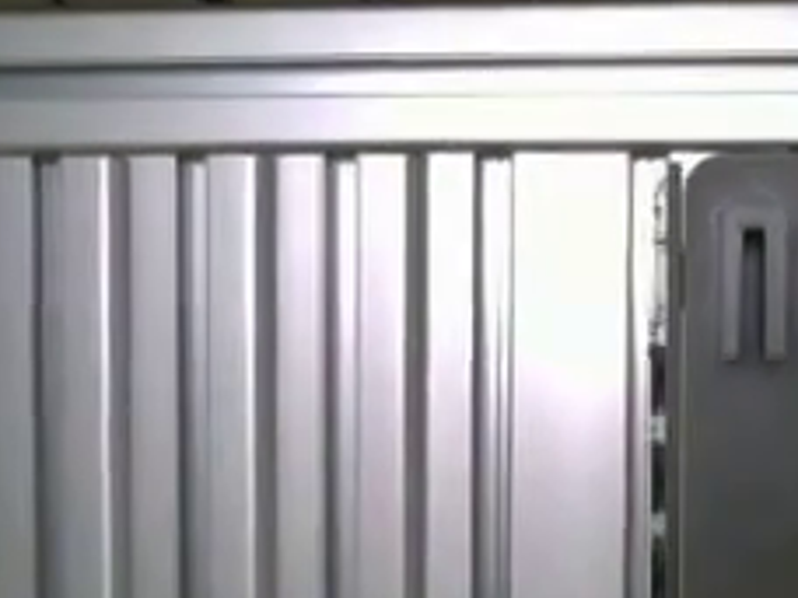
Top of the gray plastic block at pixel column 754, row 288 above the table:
32 mm
